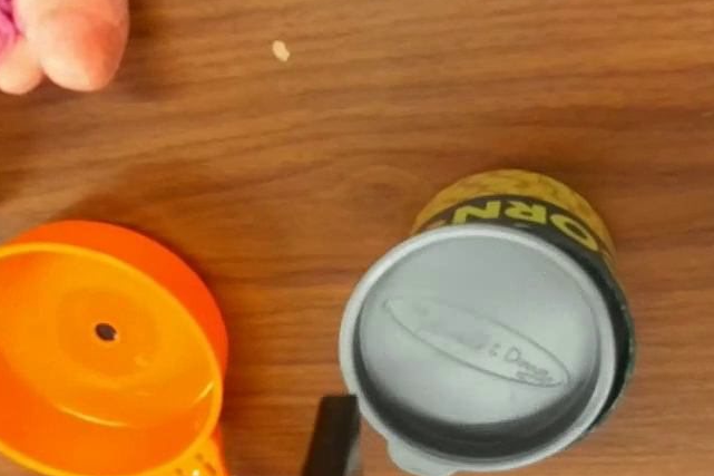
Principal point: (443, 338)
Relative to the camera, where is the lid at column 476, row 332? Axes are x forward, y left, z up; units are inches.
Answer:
(7.8, -0.4, 0.0)
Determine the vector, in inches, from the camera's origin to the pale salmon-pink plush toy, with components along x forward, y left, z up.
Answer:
(8.3, 4.4, 3.4)
